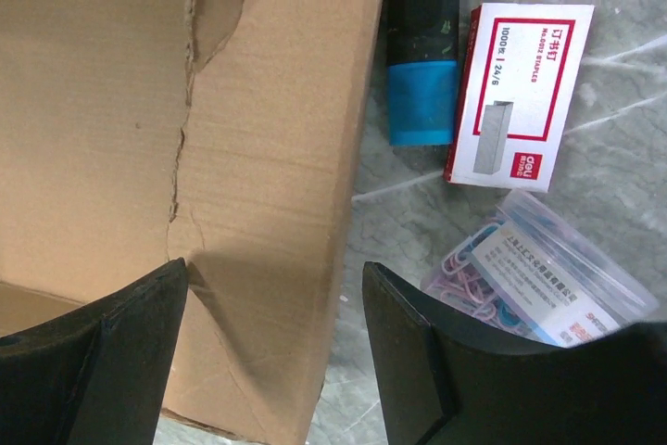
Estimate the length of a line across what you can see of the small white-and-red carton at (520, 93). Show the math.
Actual size ≈ 3.9 cm
Edges: (462, 83), (569, 102)
Apparent size = √((569 - 462)² + (102 - 83)²) = 109 px
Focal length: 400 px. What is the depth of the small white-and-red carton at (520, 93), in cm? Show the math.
Distance = focal length · actual size / apparent size = 400 · 3.9 / 109 = 14.3 cm
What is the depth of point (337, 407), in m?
0.223
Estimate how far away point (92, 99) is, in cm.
20.6
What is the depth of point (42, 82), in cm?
21.1
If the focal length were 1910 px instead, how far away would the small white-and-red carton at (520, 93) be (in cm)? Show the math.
Distance = focal length · actual size / apparent size = 1910 · 3.9 / 109 = 68.3 cm
